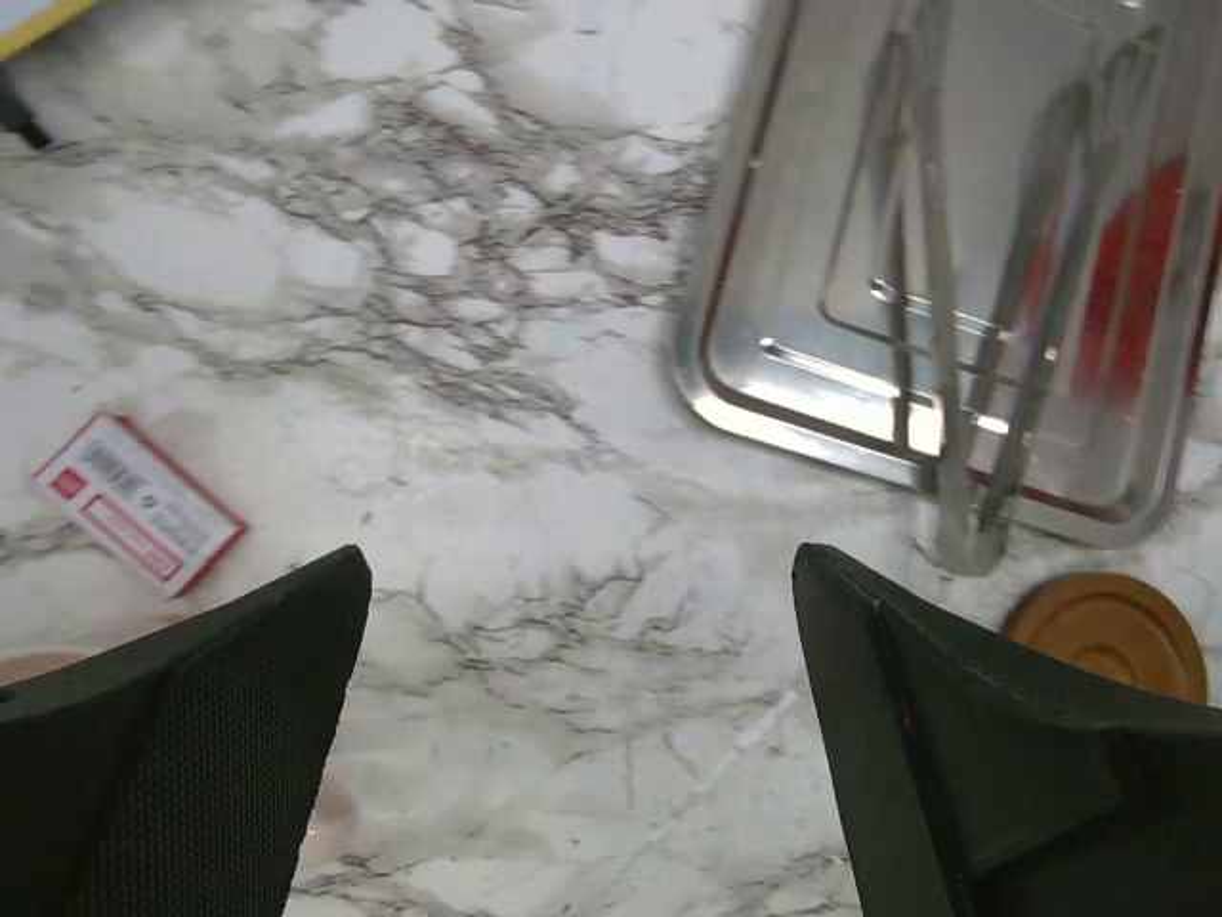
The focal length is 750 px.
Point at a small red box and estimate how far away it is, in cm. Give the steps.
Pixel: (138, 501)
Endpoints: (67, 440), (211, 569)
Apparent span = sqrt((211 - 67)^2 + (569 - 440)^2) = 193 px
Actual span: about 7.3 cm
Distance = focal length * actual span / apparent span = 750 * 7.3 / 193 = 28.4 cm
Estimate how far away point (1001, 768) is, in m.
0.071
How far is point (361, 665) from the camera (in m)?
0.310
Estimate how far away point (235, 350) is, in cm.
31.1
